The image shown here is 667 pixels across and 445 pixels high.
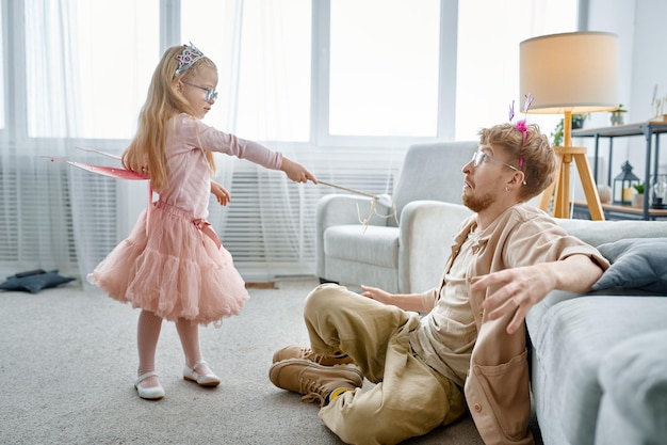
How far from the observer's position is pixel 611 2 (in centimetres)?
404

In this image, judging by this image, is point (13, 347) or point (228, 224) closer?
point (13, 347)

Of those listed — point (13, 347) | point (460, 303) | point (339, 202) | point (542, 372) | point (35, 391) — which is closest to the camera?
point (542, 372)

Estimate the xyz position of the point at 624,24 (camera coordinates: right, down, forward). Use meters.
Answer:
(1.85, -1.25, 4.04)

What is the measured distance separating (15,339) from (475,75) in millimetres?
3007

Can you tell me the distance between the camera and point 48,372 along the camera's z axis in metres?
2.13

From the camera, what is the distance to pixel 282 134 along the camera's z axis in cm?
395

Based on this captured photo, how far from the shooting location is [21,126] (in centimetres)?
395

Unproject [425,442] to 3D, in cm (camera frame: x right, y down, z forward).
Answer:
(22, 53, 155)

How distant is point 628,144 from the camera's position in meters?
4.04

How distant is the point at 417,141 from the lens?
4.09 metres

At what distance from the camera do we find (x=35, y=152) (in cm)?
385

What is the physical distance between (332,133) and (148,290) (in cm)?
251

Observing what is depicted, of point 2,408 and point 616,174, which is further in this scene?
point 616,174

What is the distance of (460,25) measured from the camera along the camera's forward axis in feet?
13.4

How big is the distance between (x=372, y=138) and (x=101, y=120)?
5.53 ft

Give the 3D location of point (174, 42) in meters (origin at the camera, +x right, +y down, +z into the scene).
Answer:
(-0.99, -1.12, 3.97)

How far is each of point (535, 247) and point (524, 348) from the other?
0.24m

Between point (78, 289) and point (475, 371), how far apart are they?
9.51ft

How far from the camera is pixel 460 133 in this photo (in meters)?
4.14

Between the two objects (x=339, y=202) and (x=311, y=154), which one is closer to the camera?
(x=339, y=202)

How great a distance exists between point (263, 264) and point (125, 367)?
6.22 feet

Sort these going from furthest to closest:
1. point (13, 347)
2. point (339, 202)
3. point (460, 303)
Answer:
point (339, 202), point (13, 347), point (460, 303)
